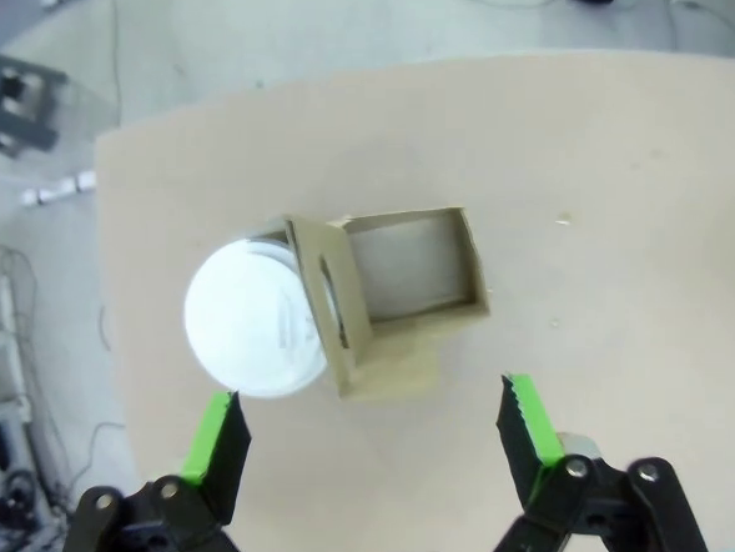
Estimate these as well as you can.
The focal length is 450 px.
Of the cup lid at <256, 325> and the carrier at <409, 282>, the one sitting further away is the carrier.
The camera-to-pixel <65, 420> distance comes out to 142.5 cm.
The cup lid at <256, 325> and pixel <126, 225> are 30.0 cm apart.
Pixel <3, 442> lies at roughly 135.6 cm from the camera.
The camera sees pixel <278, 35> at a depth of 128.2 cm.
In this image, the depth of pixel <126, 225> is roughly 43.7 cm.
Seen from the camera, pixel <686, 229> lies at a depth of 37.1 cm.
